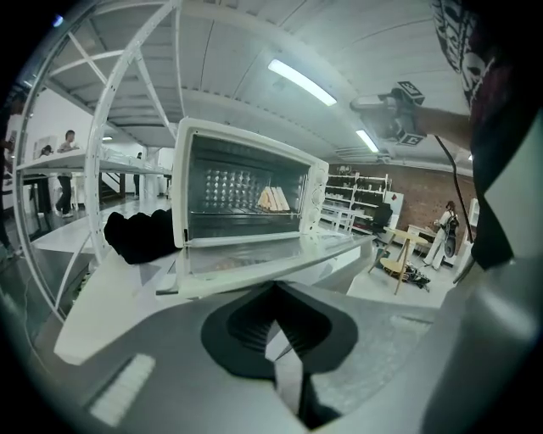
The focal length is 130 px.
Q1. Please report the distance between the lens and the surface at (175, 200). (Unit: metres) Leave out the unit.
A1. 0.20

Q2. distance camera the surface at (343, 131)
(Unit: metres) Leave out the unit.
A2. 2.92

Q3. I'm checking: the surface at (372, 131) further than 1.1 m from the camera?
A3. yes

Q4. Depth check: which is nearer the camera, the surface at (238, 114) or the surface at (272, 203)?
A4. surface at (272, 203)

Q5. depth of the surface at (252, 115)
(Unit: metres) Leave out the unit.
A5. 2.73

Q6. Depth of the surface at (383, 206) from the viewer (metres)? Leave out the unit.
A6. 2.94

Q7. What distance is there between the surface at (372, 131) and the surface at (343, 131) (metres)? Leave out the unit.
A7. 0.83

Q8. How far is the surface at (272, 203) away from the surface at (238, 114) (metres)? Leave out the unit.
A8. 3.90

